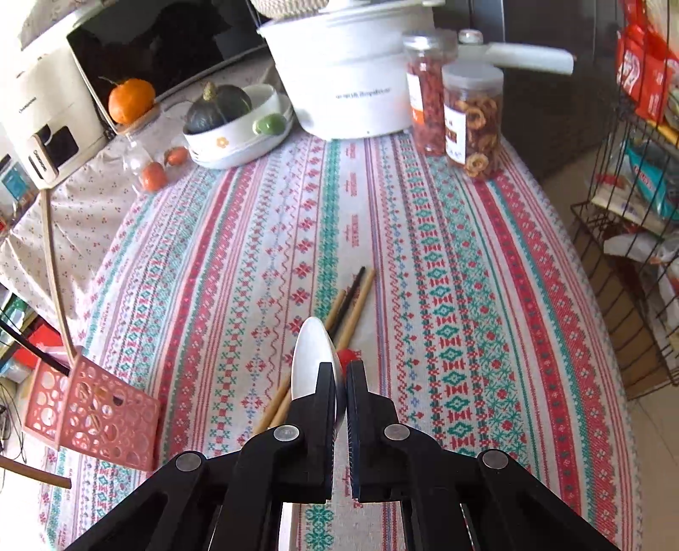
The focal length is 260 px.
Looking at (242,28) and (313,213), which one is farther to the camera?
(242,28)

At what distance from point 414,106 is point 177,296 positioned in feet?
1.100

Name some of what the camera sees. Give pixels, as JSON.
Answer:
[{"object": "red spoon", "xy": [347, 355]}]

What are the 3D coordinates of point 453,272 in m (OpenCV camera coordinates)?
(0.093, -0.011, 0.248)

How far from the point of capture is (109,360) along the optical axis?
10.89 inches

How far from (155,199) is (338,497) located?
1.618 feet

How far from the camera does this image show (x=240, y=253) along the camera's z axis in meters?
0.318

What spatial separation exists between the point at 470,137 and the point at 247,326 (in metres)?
0.274

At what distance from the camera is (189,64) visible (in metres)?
0.441

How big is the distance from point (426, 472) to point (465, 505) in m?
0.018

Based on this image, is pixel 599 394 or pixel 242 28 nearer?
pixel 599 394

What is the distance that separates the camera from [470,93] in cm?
22.5

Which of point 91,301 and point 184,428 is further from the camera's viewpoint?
point 91,301

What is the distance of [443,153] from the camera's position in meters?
0.335

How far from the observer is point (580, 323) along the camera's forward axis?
186 millimetres

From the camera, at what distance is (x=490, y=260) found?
245 millimetres

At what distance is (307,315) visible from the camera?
0.257 meters

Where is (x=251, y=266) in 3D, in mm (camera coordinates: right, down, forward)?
(-90, -19, 304)
